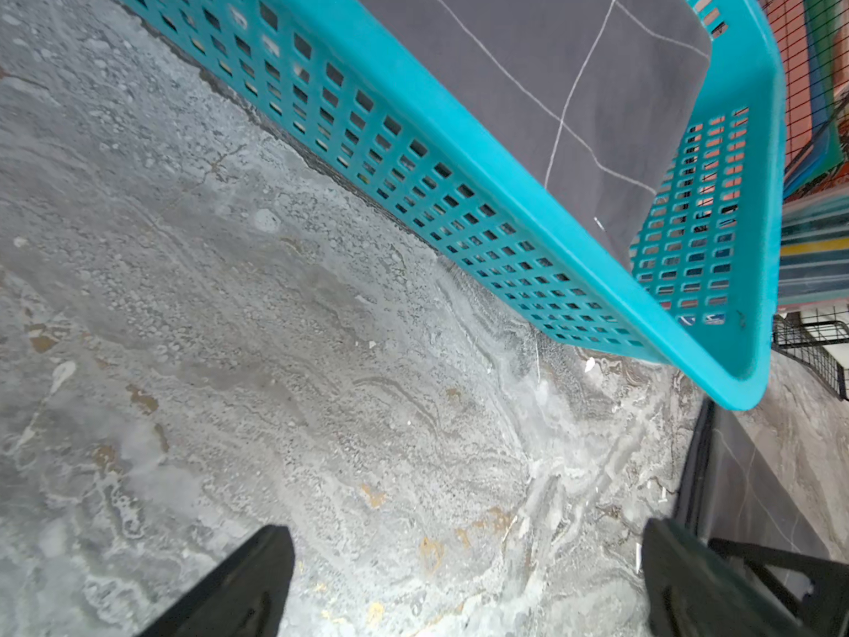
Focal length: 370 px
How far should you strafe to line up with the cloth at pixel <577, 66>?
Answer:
About 0.056 m right, I think.
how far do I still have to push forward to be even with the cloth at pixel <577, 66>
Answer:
That'd be 0.162 m.
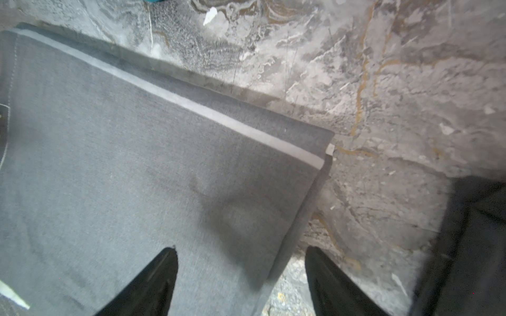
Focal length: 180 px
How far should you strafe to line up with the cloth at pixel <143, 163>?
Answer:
About 0.075 m left, I think.
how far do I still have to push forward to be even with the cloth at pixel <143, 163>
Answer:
That'd be 0.048 m.
